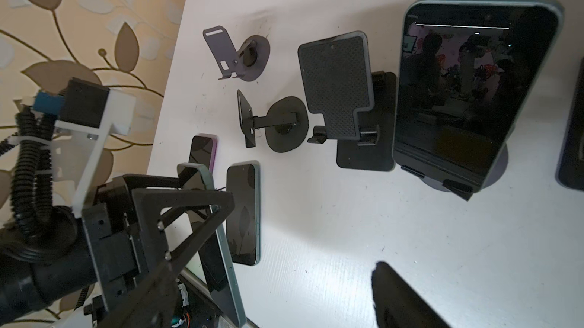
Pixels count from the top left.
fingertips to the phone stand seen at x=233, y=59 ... 0.370 meters
